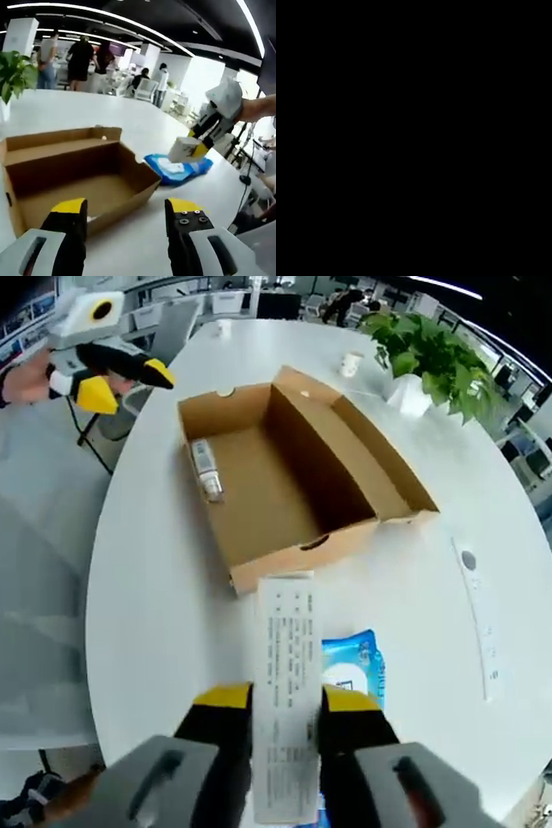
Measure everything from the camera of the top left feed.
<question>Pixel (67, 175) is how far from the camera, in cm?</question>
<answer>28.2</answer>
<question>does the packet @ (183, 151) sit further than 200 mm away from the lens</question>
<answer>Yes.</answer>
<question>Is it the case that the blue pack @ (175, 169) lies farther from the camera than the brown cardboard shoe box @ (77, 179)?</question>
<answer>Yes.</answer>
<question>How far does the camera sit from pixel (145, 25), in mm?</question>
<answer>3850</answer>
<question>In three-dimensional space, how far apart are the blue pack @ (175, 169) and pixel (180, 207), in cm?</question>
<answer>34.9</answer>
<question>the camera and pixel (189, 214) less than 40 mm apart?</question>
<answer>No.</answer>
